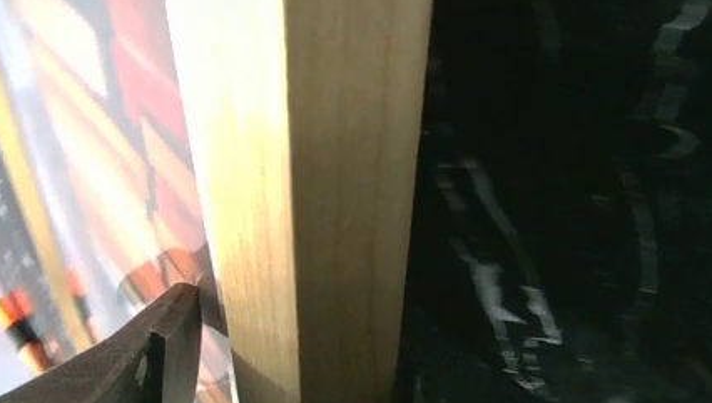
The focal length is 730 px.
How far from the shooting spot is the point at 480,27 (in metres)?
0.132

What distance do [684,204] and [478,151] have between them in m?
0.041

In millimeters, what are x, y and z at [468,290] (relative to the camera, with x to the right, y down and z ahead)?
(26, 20, 168)

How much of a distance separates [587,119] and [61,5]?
0.197 metres

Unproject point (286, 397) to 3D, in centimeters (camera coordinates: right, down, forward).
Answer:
(-1.1, 3.2, 11.6)

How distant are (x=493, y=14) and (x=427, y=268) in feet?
0.226

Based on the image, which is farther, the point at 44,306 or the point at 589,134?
the point at 44,306

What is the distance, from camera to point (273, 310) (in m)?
0.108

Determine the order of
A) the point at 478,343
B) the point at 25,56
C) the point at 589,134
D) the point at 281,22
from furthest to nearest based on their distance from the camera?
the point at 25,56, the point at 478,343, the point at 589,134, the point at 281,22

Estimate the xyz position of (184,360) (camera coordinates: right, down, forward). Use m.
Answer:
(-0.029, 0.027, 0.121)

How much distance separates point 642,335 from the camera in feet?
0.444

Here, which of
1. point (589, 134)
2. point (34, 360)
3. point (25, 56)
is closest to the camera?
point (589, 134)

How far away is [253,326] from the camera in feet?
0.378

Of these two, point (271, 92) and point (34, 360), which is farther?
point (34, 360)

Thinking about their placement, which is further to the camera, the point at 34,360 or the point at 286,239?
the point at 34,360

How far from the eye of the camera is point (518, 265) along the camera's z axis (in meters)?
0.152

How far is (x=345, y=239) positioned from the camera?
100 millimetres

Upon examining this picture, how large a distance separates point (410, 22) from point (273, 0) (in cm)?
1.8

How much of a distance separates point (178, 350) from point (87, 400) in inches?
1.27

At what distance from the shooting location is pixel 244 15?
0.276 feet

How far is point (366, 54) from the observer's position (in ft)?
0.286

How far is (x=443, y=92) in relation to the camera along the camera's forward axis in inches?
5.74
